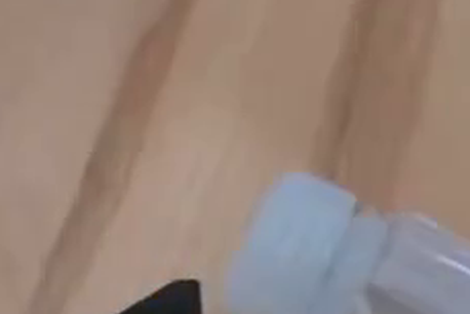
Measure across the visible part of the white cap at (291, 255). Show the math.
Real size ~ 1.9 cm
Edge pixels: (247, 234), (329, 273)
Size in the image = sqrt((329 - 247)**2 + (273 - 234)**2) = 91 px
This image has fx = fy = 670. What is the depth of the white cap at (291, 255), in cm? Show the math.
Depth = focal length * real size / size in the image = 670 * 1.9 / 91 = 14.0 cm
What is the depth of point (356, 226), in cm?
14.4
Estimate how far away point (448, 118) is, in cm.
16.4
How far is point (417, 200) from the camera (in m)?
0.156
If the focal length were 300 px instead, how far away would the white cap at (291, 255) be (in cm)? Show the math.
Depth = focal length * real size / size in the image = 300 * 1.9 / 91 = 6.3 cm
